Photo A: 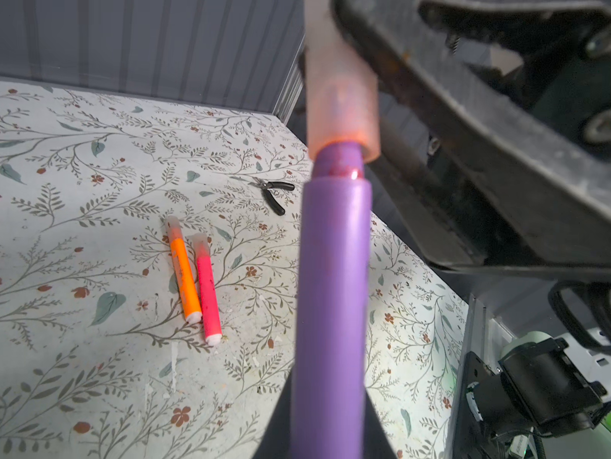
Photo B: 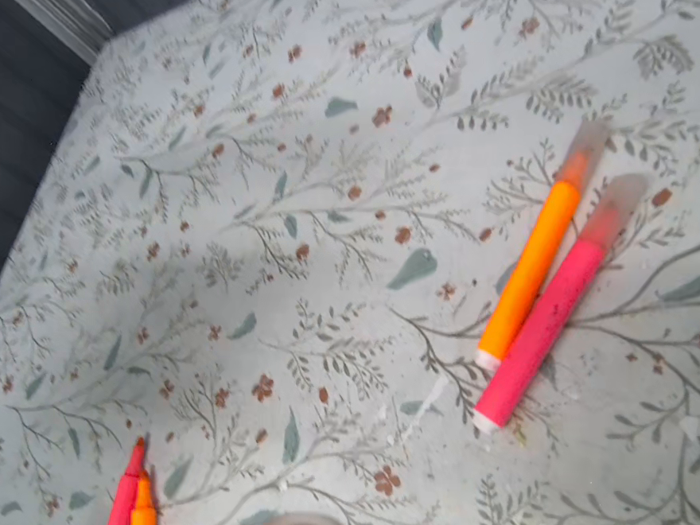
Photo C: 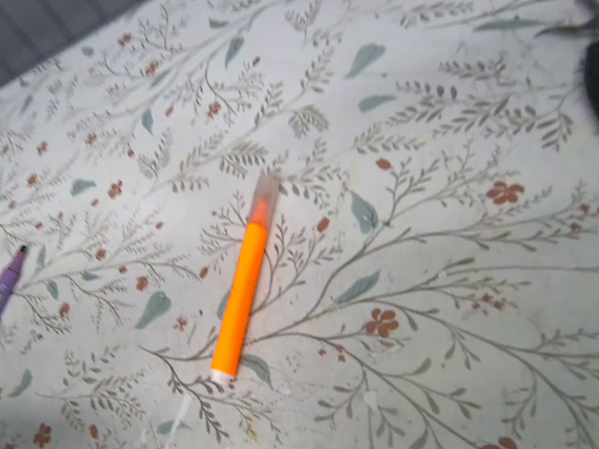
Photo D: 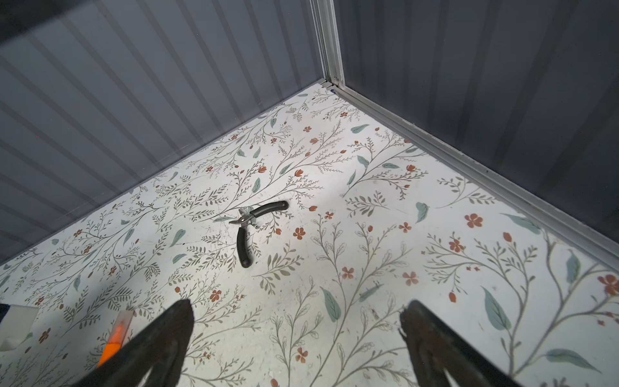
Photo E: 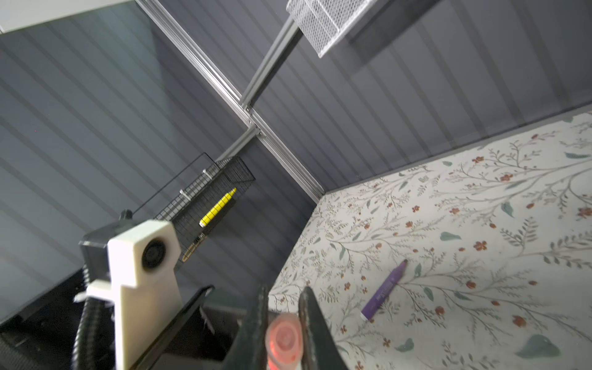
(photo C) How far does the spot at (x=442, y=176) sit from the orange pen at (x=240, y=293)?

Estimated: 132 millimetres.

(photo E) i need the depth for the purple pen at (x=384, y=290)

Looks like 356 millimetres.

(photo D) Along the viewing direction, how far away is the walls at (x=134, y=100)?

Depth: 434 millimetres.

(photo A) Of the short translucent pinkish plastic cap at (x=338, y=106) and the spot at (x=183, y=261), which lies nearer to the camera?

The short translucent pinkish plastic cap at (x=338, y=106), by the look of it.

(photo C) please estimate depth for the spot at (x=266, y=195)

The spot at (x=266, y=195) sits about 303 millimetres away.

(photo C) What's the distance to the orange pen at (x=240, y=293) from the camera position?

About 269 millimetres from the camera.

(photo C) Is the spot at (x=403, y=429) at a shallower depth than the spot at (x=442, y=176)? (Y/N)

Y

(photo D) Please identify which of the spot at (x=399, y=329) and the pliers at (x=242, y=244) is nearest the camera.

The spot at (x=399, y=329), by the look of it.

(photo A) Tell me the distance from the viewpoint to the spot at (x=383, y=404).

I'd say 310 millimetres.

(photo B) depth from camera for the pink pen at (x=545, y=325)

It's about 259 millimetres away.

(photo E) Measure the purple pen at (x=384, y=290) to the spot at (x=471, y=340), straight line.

It comes to 122 millimetres.

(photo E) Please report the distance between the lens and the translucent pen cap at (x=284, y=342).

Close to 63 millimetres.

